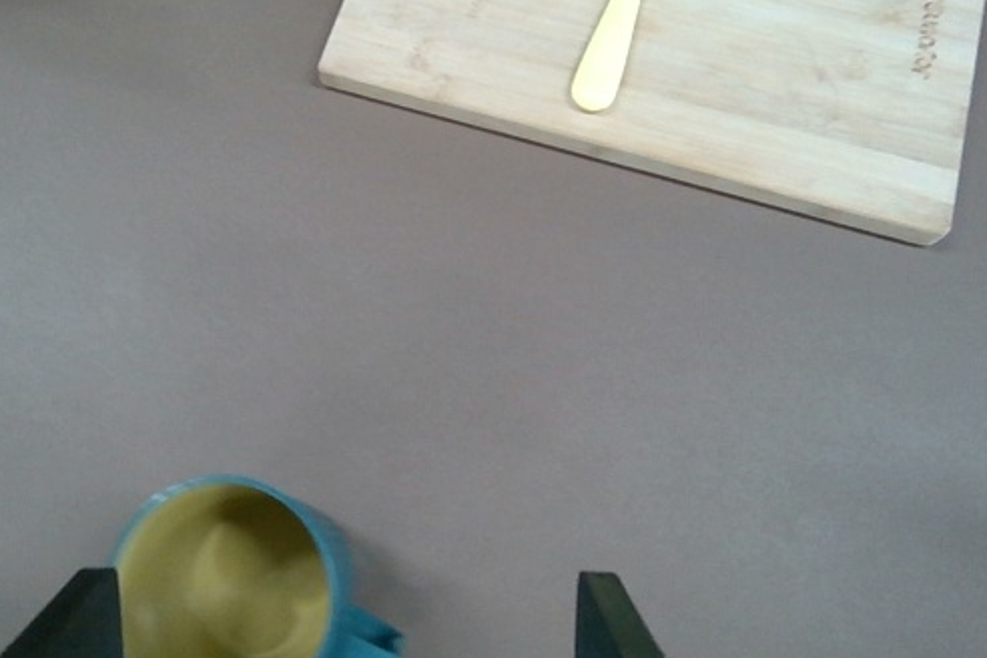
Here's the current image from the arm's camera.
hand lateral shift for the cup @ (237,606):
6.3 centimeters to the left.
fingers to the cup @ (237,606) forward along the gripper's pointing direction:
18.5 centimeters.
